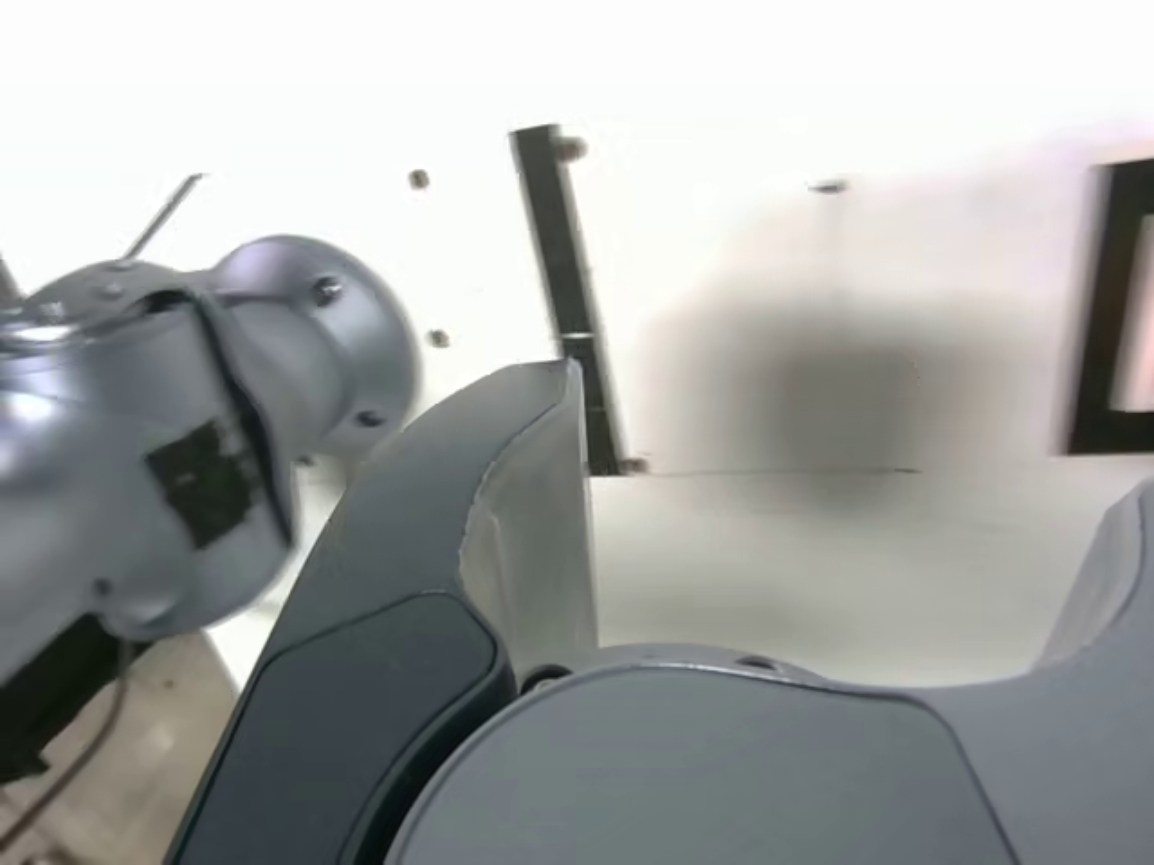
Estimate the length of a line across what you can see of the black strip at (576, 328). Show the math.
Physical size ≈ 14.7 cm
Edge pixels: (533, 129), (608, 474)
Apparent size = √((608 − 533)² + (474 − 129)²) = 353 px
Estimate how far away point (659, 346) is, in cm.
28.4
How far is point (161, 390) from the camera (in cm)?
21.1
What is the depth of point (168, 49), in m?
0.27
